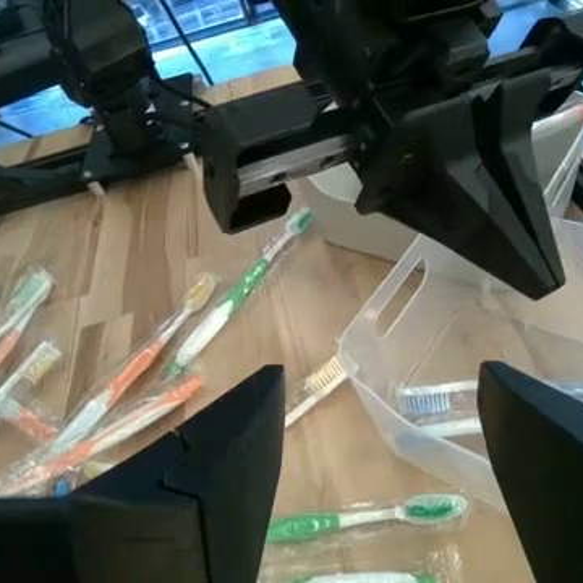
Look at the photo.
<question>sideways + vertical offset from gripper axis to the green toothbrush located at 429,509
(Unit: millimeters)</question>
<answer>Right 34 mm, down 139 mm.</answer>
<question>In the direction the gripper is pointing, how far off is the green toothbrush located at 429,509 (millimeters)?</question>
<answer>111 mm.</answer>
